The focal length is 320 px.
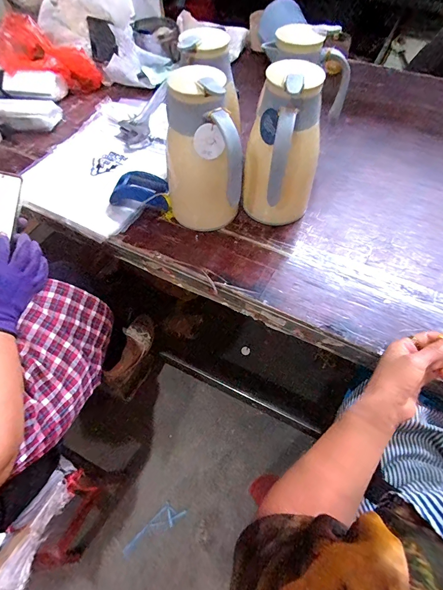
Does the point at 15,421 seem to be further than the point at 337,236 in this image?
No

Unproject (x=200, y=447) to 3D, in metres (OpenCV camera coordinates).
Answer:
(-0.071, 0.525, 1.082)

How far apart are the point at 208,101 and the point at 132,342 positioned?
74.5 cm

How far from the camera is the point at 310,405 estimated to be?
1151mm

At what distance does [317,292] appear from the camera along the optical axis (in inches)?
22.32

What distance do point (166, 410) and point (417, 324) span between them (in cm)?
87.5

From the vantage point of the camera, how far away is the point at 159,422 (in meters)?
1.112

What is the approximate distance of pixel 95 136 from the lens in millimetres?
851

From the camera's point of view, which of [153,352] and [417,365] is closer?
[417,365]

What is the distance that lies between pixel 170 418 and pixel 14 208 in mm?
815

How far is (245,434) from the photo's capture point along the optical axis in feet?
3.641

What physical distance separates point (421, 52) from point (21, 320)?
247.4 cm

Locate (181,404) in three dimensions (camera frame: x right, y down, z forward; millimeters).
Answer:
(-143, 401, 1149)

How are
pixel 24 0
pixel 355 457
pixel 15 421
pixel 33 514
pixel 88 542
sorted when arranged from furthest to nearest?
pixel 24 0, pixel 88 542, pixel 33 514, pixel 15 421, pixel 355 457

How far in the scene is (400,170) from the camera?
2.474 feet

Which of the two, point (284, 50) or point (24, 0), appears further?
point (24, 0)

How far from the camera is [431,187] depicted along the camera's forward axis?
72.1 cm

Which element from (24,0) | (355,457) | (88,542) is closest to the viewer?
(355,457)

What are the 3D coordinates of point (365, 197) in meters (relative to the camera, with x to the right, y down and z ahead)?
(0.318, -0.214, 0.703)

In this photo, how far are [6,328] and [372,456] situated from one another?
0.587 meters

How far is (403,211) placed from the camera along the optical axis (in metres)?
0.677

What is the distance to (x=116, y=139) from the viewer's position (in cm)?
83.3

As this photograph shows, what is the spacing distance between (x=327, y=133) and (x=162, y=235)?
20.45 inches
